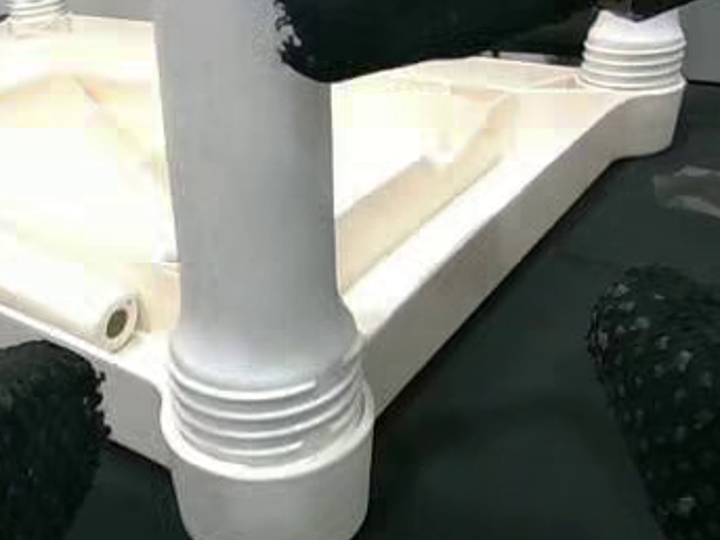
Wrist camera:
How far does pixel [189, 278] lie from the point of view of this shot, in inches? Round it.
about 7 in
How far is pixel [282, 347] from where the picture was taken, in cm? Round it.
about 19 cm
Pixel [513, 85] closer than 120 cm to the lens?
yep
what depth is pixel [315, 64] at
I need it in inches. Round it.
about 5 in
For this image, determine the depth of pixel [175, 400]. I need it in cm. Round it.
about 21 cm
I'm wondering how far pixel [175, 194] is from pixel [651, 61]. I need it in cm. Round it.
about 40 cm
